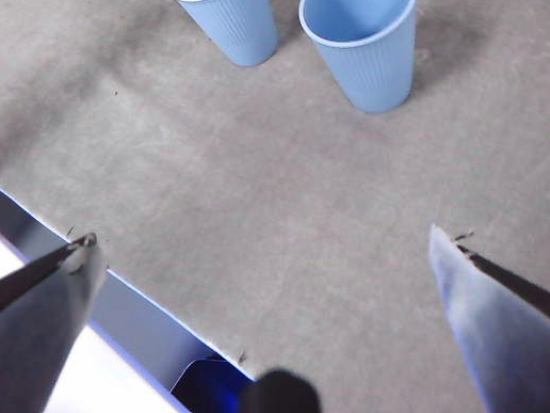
1. What would it take, sideways and vertically, for the arm to point at the ribbed blue cup at <356, 8>? Tell me briefly.
Roughly 69 mm right and 43 mm up.
2. gripper pushed 140 mm where it points... still short of the ribbed blue cup at <356, 8>? Reply YES or NO.
YES.
